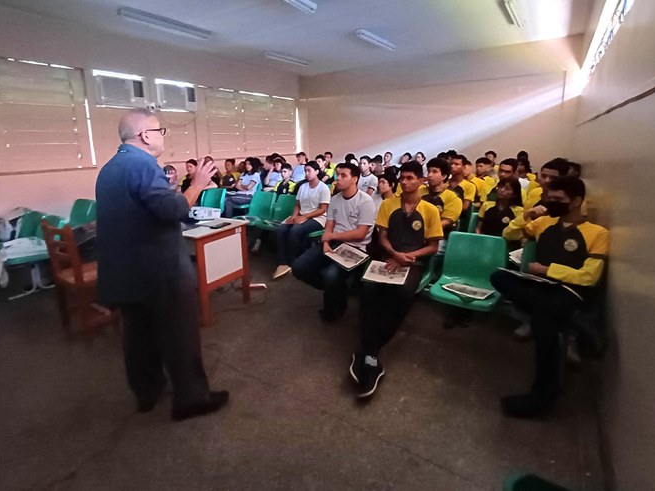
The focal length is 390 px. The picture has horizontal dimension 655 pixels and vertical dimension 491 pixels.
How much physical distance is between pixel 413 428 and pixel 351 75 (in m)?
8.37

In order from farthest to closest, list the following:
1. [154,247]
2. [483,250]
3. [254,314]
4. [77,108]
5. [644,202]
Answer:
1. [77,108]
2. [254,314]
3. [483,250]
4. [154,247]
5. [644,202]

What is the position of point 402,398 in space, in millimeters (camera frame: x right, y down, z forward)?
(410, 837, 2122)

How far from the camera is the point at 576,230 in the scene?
2094mm

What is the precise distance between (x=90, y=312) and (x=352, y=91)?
7.52 metres

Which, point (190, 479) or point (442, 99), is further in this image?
point (442, 99)

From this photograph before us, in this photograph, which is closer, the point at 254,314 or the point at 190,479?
the point at 190,479

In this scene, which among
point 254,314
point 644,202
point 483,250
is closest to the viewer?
point 644,202

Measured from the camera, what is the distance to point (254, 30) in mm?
5620

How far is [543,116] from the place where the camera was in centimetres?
711

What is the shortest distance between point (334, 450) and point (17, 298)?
3.48 meters

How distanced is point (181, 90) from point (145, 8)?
2.00 m

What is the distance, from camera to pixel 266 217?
501cm

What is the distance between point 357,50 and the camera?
700 cm

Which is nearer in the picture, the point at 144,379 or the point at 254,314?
the point at 144,379

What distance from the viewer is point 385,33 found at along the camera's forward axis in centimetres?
599

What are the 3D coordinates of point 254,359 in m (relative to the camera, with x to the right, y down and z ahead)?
(-0.47, 0.74, 2.52)

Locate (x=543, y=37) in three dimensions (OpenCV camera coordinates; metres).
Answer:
(3.67, -3.53, 6.58)

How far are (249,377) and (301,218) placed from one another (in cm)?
208

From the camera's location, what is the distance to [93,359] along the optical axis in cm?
254

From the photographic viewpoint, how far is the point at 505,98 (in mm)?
7401

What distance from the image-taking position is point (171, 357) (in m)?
1.91

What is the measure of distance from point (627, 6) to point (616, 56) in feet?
0.99
